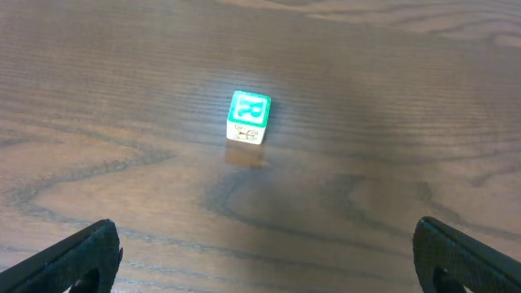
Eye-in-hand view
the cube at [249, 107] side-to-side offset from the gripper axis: 9 millimeters to the left
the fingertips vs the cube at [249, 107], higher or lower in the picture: lower
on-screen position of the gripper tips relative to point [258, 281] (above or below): above
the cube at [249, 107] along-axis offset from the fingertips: 153 millimeters
